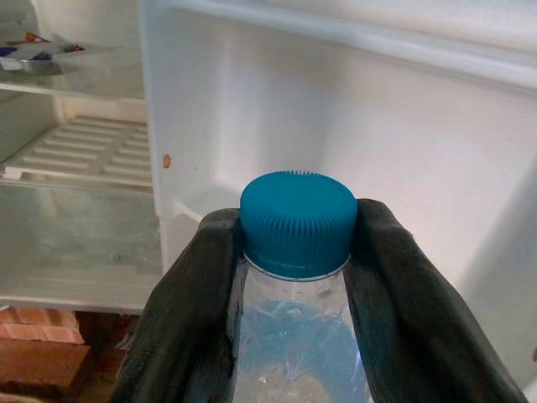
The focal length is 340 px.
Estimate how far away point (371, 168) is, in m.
0.271
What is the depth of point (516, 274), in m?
0.231
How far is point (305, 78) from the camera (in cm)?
26.9
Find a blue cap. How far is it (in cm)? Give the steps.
Location: (297, 214)
Opposite edges: (242, 225), (354, 225)
Apparent size = 354 − 242 = 112 px
True size ≈ 2.6 cm
Distance = focal length × true size ÷ apparent size = 340 × 2.6 ÷ 112 = 7.9 cm
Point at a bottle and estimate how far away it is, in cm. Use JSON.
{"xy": [299, 354], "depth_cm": 9.8}
